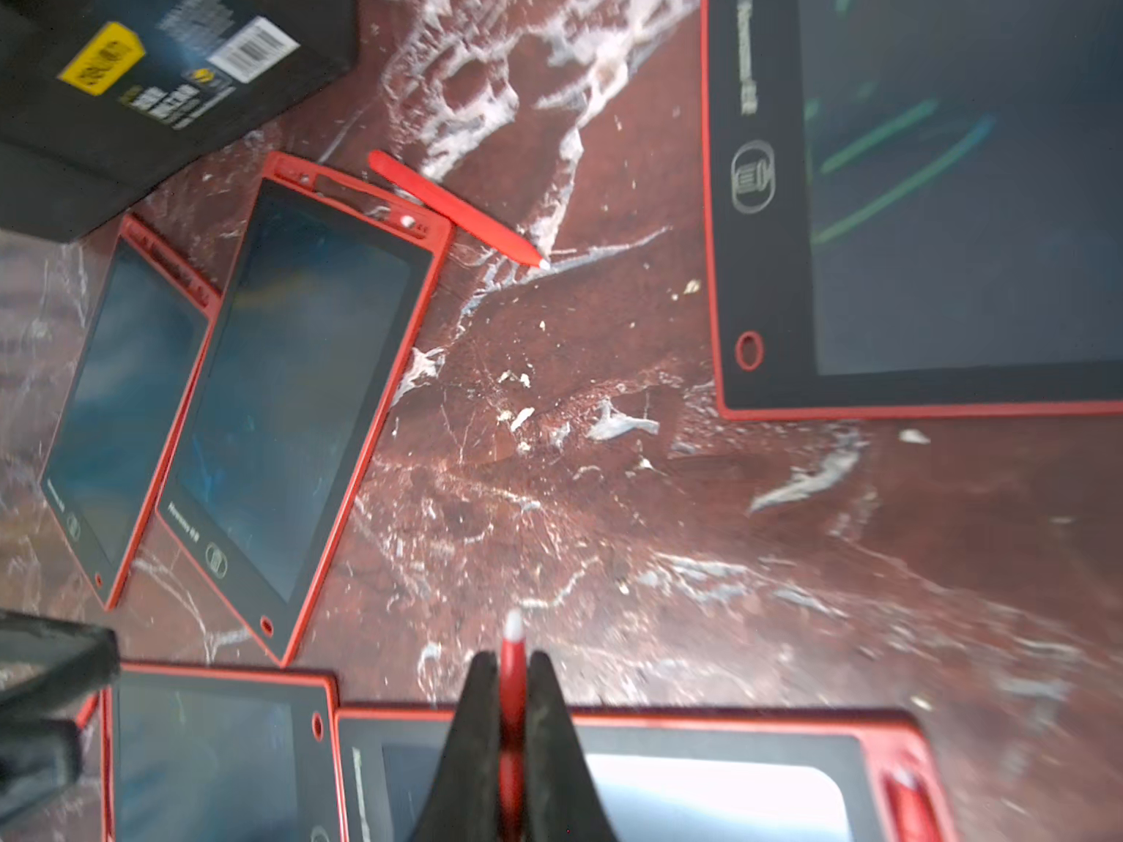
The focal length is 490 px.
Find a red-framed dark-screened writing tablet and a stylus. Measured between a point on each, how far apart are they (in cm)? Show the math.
Red-framed dark-screened writing tablet: at (156, 309), depth ≈ 33.1 cm
Stylus: at (400, 175), depth ≈ 23.5 cm
Offset across the image ≈ 19.0 cm
Depth offset = 33.1 - 23.5 = 9.6 cm
Straight-line distance = sqrt(offset across the image^2 + depth offset^2) = sqrt(19.0^2 + 9.6^2) = 21.3 cm
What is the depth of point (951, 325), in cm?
13.4
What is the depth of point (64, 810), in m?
0.355
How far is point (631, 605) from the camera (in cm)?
17.3
